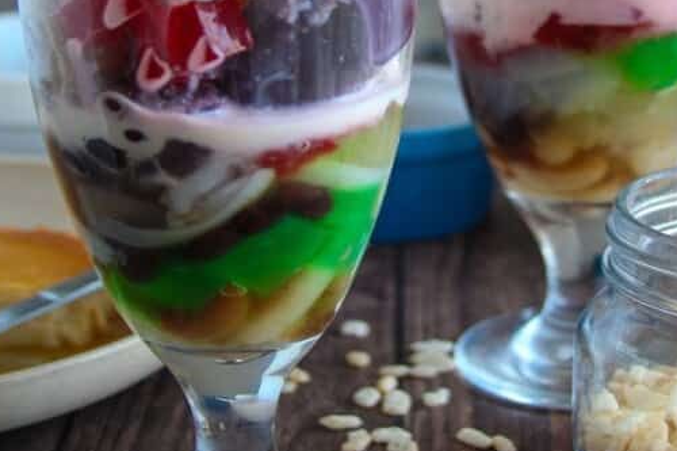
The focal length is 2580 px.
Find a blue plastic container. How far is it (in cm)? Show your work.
Pixel: (435, 165)
Endpoints: (427, 239), (446, 67)
Size in the image = √((446 − 427)² + (239 − 67)²) = 173 px
True size ≈ 5.2 cm
Distance = focal length × true size / size in the image = 2580 × 5.2 / 173 = 77.5 cm
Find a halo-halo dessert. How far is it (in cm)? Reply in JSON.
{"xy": [220, 38], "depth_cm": 52.0}
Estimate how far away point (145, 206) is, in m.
0.541
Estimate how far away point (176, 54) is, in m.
0.520
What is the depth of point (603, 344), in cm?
59.2
